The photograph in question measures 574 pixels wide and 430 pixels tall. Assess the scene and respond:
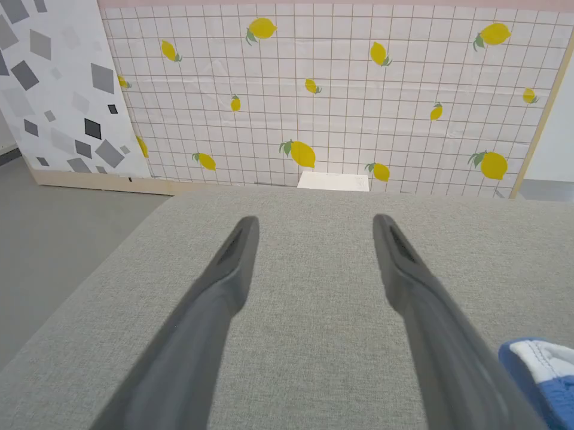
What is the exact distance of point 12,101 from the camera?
3.363 feet

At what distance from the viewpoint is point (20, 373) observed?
0.246m

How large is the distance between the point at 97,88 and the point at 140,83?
158mm

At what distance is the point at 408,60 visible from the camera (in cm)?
72.1

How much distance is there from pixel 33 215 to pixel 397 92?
133.2 cm

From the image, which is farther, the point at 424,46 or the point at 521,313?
the point at 424,46

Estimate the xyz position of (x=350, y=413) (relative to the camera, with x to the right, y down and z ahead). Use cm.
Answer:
(4.2, 13.1, 19.3)

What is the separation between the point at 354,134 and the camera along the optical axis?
0.858 meters

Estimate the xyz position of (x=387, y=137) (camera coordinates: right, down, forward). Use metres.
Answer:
(0.299, -0.232, 0.845)

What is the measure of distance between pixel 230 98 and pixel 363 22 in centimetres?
42.1

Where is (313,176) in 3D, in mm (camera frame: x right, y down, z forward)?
(85, -127, 944)

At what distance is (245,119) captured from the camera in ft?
2.951

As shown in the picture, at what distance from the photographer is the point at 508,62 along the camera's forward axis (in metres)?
0.675

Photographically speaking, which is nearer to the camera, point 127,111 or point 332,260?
point 332,260

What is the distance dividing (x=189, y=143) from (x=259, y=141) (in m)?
0.239

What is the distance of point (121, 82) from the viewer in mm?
909

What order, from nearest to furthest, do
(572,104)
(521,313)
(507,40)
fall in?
(521,313)
(507,40)
(572,104)

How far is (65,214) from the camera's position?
1.111m

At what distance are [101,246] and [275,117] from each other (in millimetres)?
676

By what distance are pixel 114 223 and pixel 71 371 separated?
2.971ft

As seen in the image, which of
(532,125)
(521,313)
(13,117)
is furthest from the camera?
(13,117)

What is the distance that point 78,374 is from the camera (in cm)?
23.8

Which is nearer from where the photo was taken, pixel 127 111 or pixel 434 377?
pixel 434 377
